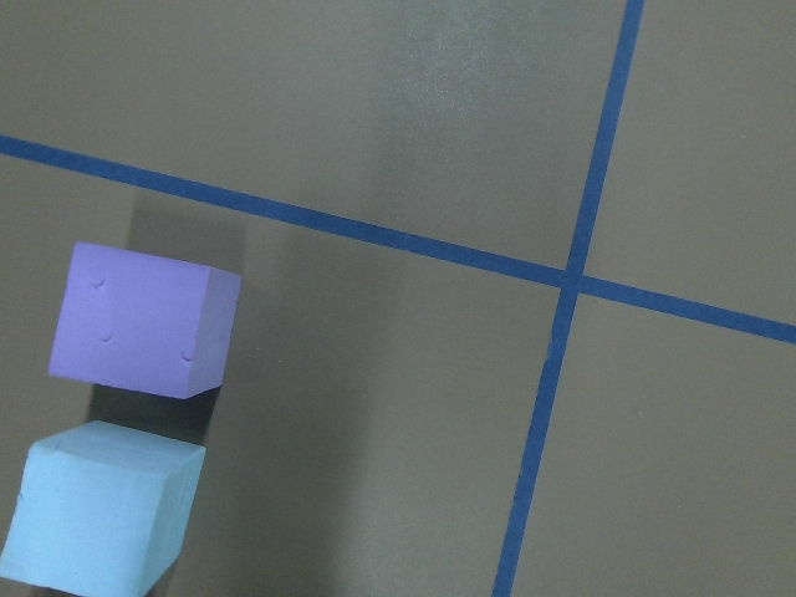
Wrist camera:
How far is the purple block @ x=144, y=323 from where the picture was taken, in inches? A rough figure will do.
The purple block @ x=144, y=323 sits about 10 in away.
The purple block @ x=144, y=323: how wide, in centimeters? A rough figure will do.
Roughly 8 cm.
